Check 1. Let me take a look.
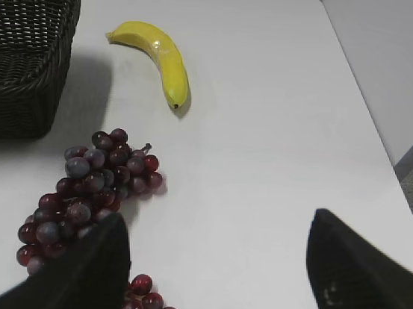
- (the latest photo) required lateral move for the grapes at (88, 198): Left
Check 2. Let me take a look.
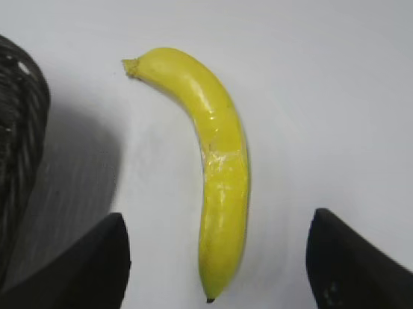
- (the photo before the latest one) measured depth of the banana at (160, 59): 481 millimeters
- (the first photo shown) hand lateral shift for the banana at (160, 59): 72 millimeters left
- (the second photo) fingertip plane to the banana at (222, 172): 108 millimeters
